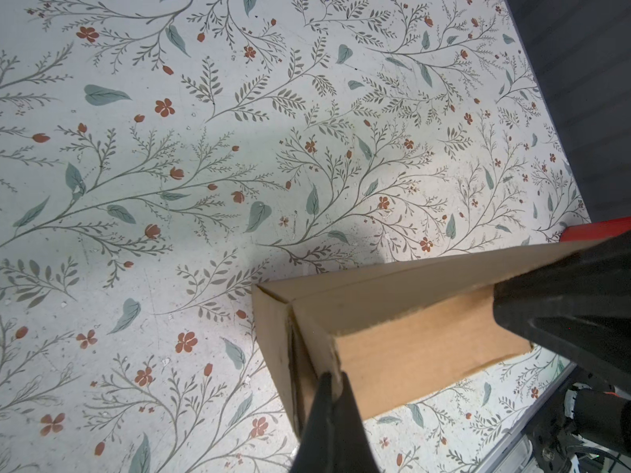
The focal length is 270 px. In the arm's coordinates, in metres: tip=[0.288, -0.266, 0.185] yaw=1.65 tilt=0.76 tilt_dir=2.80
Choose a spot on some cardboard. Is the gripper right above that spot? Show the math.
Cardboard: at (428, 345)
Spot straight below the gripper: (264, 333)
Gap right in the picture ≈ 0.058 m
Gap up in the picture ≈ 0.008 m, after correcting for the viewing angle (in raw pixels, the point is below the landing spot)
Picture right, in the arm's axes = (cos(yaw), sin(yaw)) = (cos(1.65), sin(1.65)) = (-0.079, 0.997)
Picture up, in the arm's axes = (-sin(yaw), cos(yaw)) = (-0.997, -0.079)
Move = gap right * picture right + gap up * picture up = 0.058 * (-0.079, 0.997) + 0.008 * (-0.997, -0.079) = (-0.013, 0.057) m
New position = tip + move = (0.288, -0.266) + (-0.013, 0.057) = (0.275, -0.209) m
Length of the move = sqrt((-0.013)^2 + 0.057^2) = 0.058 m
Lined up (within 0.02 m)? 0.058 >= 0.02, so no
